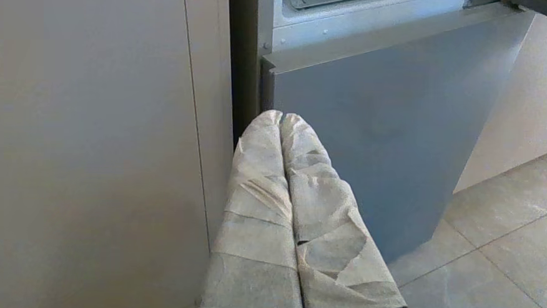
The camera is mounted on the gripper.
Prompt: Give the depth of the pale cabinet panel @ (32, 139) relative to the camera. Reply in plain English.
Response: About 0.535 m from the camera.

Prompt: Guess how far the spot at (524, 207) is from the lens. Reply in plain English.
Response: Roughly 1.462 m from the viewpoint.

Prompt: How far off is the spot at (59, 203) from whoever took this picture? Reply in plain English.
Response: 0.618 m, roughly.

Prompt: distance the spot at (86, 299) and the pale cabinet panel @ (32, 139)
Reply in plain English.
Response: Around 0.405 m.

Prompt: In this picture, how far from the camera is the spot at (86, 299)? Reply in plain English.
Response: 0.786 m from the camera.

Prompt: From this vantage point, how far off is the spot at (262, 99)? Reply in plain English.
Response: It's 0.639 m away.

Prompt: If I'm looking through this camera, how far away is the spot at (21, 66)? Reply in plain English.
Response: Looks like 0.467 m.

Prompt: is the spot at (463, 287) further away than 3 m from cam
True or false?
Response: false

